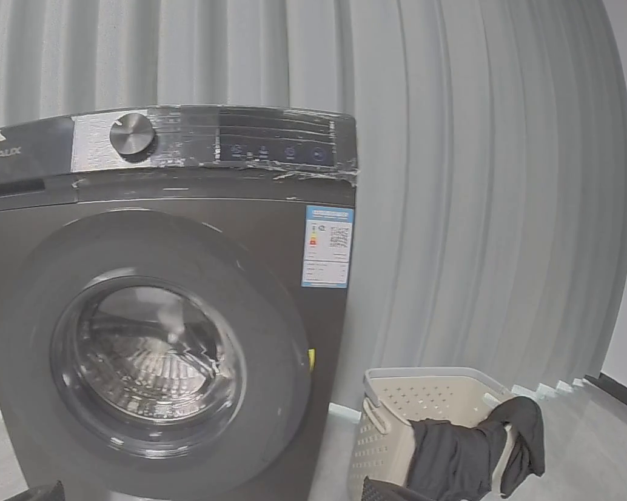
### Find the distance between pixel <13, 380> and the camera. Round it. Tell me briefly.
Somewhere near 30 centimeters.

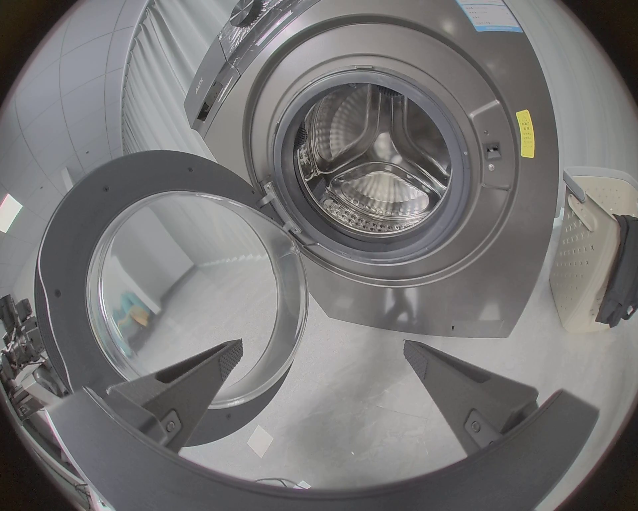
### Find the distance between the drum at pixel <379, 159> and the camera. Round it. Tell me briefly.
Somewhere near 46 centimeters.

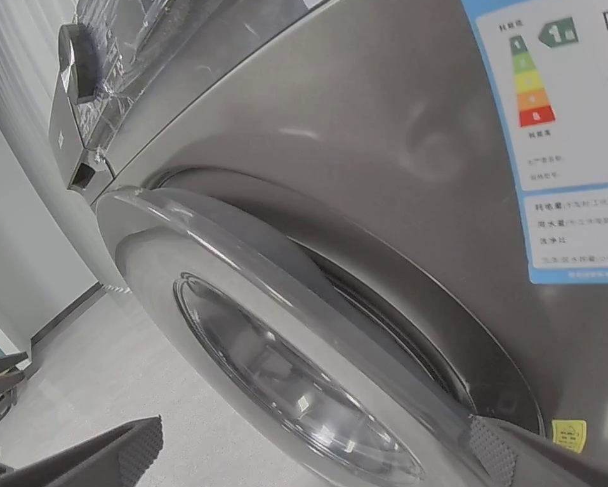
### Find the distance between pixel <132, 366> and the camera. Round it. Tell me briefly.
Somewhere near 156 centimeters.

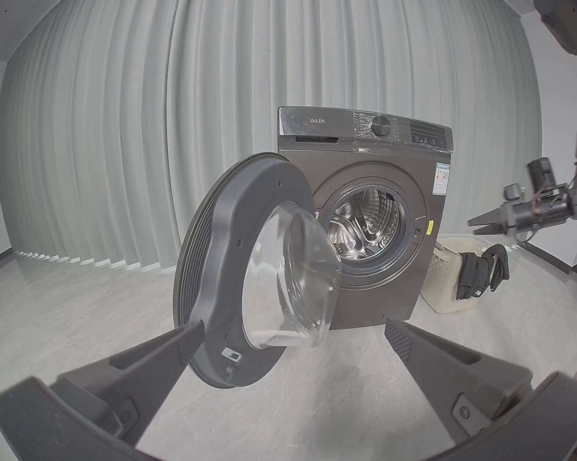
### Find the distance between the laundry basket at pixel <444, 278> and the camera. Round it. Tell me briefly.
Somewhere near 74 centimeters.

